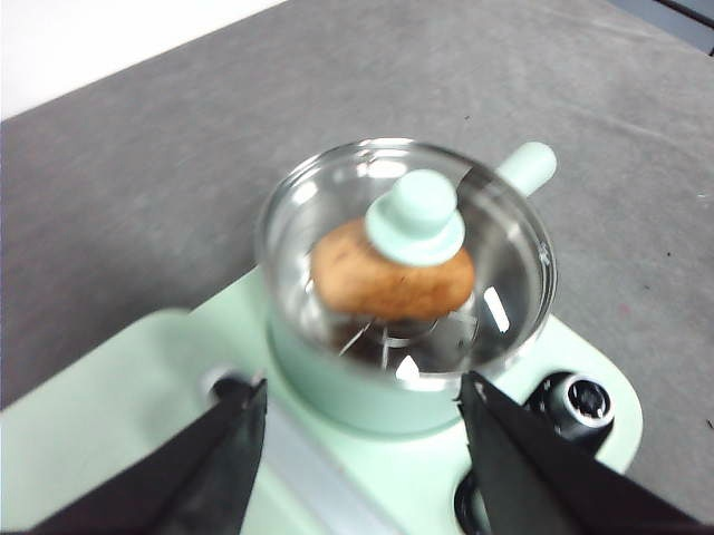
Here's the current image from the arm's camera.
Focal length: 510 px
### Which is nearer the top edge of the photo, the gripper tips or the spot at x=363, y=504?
The gripper tips are nearer the top of the photo than the spot at x=363, y=504.

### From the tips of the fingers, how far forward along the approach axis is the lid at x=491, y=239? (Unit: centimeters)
18.8 cm forward.

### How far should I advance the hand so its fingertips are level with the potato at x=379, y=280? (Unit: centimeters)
Approximately 14.5 cm.

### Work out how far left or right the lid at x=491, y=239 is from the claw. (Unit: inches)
3.0 in right, more or less.

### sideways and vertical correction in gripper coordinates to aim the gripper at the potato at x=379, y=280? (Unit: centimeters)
You'd move 0.7 cm right and 3.0 cm down.

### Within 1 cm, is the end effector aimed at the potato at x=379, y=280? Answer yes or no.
No

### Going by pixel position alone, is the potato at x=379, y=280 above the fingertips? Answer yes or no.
Yes.

